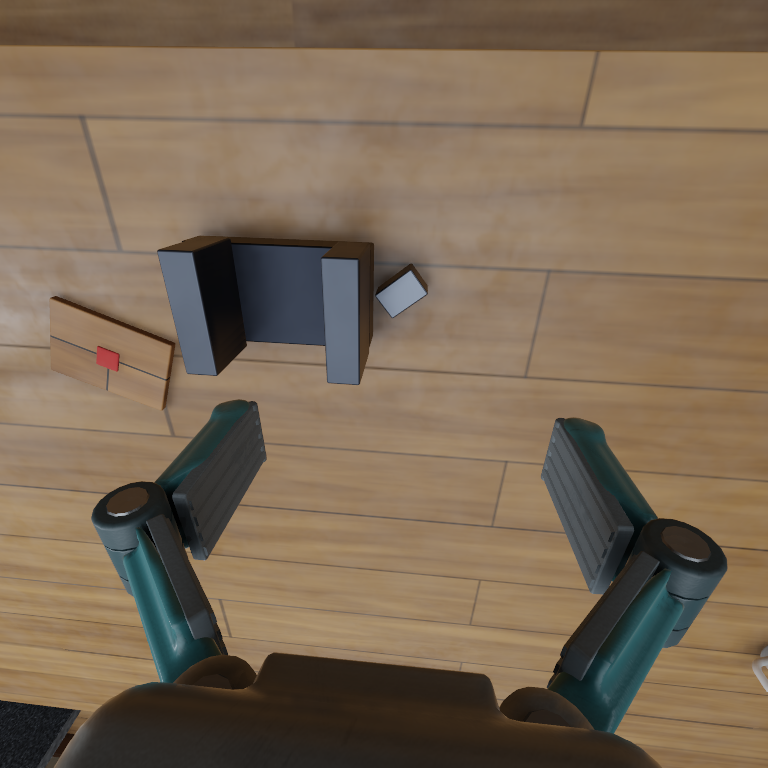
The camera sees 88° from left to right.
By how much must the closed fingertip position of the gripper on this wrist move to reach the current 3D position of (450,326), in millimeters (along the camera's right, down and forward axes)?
(66, -80, 291)

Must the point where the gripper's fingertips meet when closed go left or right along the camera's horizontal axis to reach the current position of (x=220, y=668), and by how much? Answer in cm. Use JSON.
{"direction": "left", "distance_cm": 3.1}

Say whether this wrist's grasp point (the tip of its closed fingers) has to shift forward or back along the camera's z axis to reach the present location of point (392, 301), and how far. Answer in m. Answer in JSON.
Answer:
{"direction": "forward", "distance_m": 0.253}

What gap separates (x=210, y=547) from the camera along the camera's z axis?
0.11 m

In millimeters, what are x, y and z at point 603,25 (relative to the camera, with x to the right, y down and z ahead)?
(470, -767, 847)

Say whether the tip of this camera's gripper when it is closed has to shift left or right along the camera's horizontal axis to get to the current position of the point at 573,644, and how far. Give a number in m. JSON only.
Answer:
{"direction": "right", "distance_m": 0.026}

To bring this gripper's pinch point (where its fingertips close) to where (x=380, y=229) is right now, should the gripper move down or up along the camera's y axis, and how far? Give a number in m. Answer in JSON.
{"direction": "up", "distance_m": 0.169}

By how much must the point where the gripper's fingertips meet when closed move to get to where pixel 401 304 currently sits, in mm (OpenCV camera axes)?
(11, -96, 254)

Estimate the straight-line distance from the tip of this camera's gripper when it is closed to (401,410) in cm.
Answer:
34.9

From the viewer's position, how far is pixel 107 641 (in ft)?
2.68

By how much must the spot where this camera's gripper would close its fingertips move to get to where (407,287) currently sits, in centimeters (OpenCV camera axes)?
(1.7, -11.1, 24.5)

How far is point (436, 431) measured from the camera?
49.4cm

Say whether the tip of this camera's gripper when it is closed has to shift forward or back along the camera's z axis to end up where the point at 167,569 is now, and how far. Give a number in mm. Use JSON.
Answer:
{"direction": "back", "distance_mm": 58}

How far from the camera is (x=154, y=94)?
34.8 centimetres

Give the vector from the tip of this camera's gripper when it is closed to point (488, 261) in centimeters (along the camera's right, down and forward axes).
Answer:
(9.7, -13.9, 25.6)

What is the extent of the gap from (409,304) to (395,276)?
0.03 m

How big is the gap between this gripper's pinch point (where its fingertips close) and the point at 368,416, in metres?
0.36

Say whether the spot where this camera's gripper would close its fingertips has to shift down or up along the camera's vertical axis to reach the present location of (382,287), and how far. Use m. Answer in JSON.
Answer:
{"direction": "up", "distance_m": 0.114}

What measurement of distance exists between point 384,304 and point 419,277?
43 mm

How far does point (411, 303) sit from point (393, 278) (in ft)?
0.10
